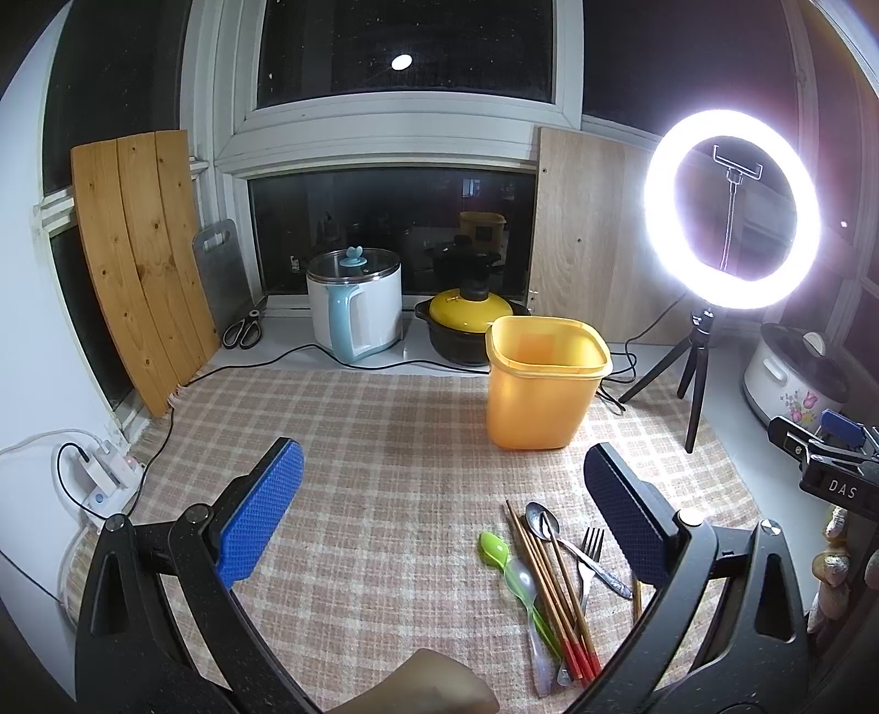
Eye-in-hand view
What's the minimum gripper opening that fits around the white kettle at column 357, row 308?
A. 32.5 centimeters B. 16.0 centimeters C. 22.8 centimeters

B. 16.0 centimeters

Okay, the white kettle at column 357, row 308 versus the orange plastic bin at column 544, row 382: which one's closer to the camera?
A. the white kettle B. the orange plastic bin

B. the orange plastic bin

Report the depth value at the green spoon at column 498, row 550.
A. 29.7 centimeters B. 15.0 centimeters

A. 29.7 centimeters

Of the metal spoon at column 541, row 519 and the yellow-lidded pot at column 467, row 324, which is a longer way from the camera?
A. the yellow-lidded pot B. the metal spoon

A. the yellow-lidded pot

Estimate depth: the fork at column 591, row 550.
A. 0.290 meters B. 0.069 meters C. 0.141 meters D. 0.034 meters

A. 0.290 meters

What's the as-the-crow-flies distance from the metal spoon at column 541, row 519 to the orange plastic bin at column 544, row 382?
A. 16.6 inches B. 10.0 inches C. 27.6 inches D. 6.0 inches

D. 6.0 inches

